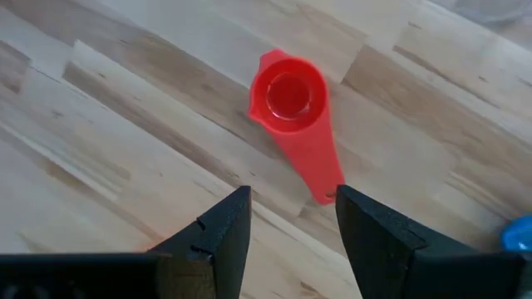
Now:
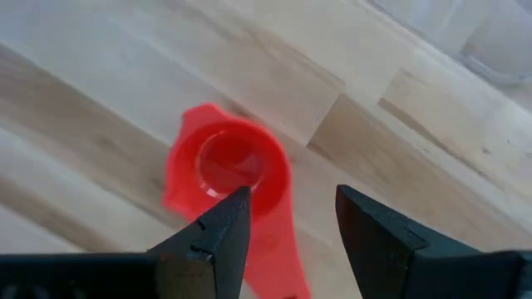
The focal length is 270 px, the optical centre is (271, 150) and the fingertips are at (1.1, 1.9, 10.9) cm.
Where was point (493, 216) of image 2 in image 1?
[491, 130]
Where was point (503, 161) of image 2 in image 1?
[497, 86]
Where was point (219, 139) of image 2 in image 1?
[283, 76]
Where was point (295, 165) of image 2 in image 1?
[332, 96]
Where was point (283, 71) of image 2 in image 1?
[323, 31]
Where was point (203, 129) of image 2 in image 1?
[274, 66]
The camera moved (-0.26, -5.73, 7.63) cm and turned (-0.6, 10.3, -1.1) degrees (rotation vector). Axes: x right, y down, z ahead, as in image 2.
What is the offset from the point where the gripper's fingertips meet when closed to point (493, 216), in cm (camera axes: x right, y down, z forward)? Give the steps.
In image 1: (491, 130)
Lens distortion: small
Without the rotation = (491, 130) rotated by (0.6, -10.3, 1.1) degrees = (420, 133)
Parallax in y = 133 - 216 = -83 px
Pixels from centre = 133 - 150 = -17 px
Depth = (focal length × move down - pixels from centre × move ahead) / parallax = (270 × (-5.73) - (-17) × 7.63) / (-83) = (-1547.1 - (-129.71)) / (-83) = -1417.39 / (-83) = 17.1 cm
Right of the camera = (x - centre x) × depth / focal length = (493 - 271) × 17.1 / 270 = 14.1 cm
Down from the camera = (y - centre y) × depth / focal length = (216 - 150) × 17.1 / 270 = 4.2 cm
Offset = (right, down, depth) - fingertips = (14.1, 4.2, 17.1) - (1.1, 1.9, 10.9) = (13.0, 2.3, 6.2) cm
Would closing now pinch that exact spot? no
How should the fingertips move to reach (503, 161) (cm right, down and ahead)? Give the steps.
In image 1: (497, 86)
Lens distortion: small
Without the rotation = (497, 86) rotated by (0.6, -10.3, 1.1) degrees = (426, 94)
Parallax in x = 426 - 503 = -77 px
Pixels from centre = 426 - 271 = 155 px
Depth = (focal length × move right - pixels from centre × move ahead) / parallax = (270 × (-0.26) - 155 × 7.63) / (-77) = (-70.2 - 1182.65) / (-77) = -1252.85 / (-77) = 16.3 cm
Right of the camera ≈ 14.2 cm
Down from the camera ≈ 0.7 cm
Offset = (right, down, depth) - fingertips = (14.2, 0.7, 16.3) - (1.1, 1.9, 10.9) = (13.1, -1.2, 5.4) cm
Would closing now pinch that exact spot? no
